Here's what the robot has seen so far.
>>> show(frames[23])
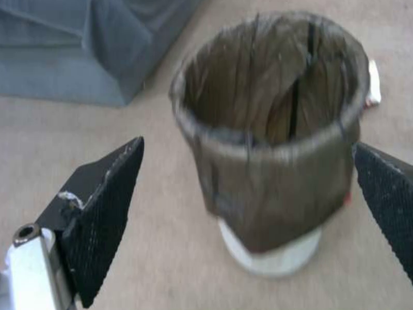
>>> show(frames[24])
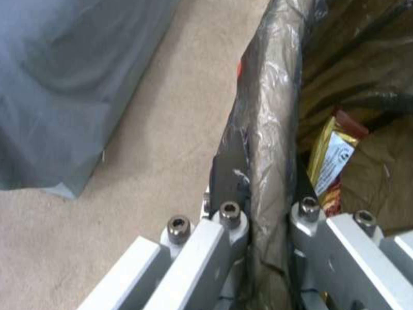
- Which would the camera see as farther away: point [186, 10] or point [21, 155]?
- Point [186, 10]
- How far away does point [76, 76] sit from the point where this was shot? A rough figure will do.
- 458 mm
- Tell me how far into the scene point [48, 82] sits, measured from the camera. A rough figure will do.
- 408 mm
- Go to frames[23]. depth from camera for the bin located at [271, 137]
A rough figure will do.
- 485 mm
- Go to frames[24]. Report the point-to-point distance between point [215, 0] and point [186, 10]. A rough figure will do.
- 102 mm
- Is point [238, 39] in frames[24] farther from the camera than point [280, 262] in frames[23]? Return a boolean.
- True
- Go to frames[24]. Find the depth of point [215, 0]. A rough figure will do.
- 885 mm
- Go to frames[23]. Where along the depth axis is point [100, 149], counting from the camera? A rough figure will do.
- 745 mm
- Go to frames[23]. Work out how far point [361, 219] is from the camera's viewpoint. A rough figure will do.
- 451 mm
